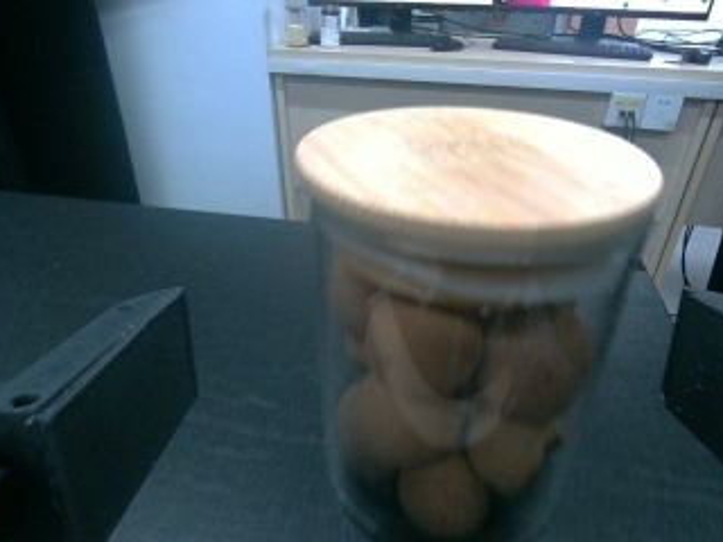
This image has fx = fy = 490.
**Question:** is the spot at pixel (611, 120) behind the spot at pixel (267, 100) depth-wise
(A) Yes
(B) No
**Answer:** (B)

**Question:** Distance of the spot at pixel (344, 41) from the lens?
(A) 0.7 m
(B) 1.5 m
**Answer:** (B)

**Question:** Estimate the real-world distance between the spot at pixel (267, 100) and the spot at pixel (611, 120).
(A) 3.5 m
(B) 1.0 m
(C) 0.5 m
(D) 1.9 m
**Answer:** (B)

